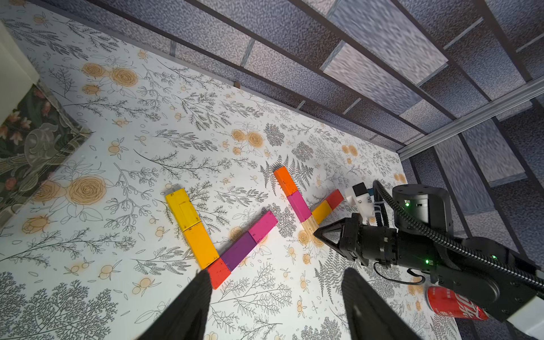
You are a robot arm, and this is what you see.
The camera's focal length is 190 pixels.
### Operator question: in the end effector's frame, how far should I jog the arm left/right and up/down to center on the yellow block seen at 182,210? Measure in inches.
It's 5.7 in left and 4.0 in down in the gripper's frame.

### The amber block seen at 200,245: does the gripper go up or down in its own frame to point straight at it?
To aim directly at the amber block seen at 200,245, the end effector must shift, in its own frame, down.

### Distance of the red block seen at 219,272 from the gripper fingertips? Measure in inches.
Around 9.2 in, I'd say.

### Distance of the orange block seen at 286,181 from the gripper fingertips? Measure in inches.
Around 13.1 in, I'd say.

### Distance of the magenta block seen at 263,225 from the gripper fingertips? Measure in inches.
Around 10.5 in, I'd say.

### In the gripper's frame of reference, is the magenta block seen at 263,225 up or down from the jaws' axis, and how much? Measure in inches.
Move the gripper 6.4 in down.

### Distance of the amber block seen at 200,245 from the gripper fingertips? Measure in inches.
Around 9.2 in, I'd say.

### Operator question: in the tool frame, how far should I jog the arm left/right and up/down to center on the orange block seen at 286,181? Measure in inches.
In the gripper frame, pointing the fingers straight at the orange block seen at 286,181 calls for a shift of 1.0 in right and 5.0 in down.

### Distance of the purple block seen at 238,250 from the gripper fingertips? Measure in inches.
Around 9.6 in, I'd say.

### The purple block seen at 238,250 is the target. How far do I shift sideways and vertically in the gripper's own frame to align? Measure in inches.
Shift 2.4 in left and 6.6 in down.

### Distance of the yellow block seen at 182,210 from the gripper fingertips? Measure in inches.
Around 9.8 in, I'd say.

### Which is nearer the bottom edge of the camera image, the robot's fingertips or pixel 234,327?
Pixel 234,327 is nearer the bottom of the camera image than the robot's fingertips.

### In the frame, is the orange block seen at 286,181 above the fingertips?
Yes.

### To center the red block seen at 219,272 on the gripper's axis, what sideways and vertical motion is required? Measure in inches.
The sideways and vertical offset from the gripper's axis to the red block seen at 219,272 is 3.3 in left and 6.9 in down.

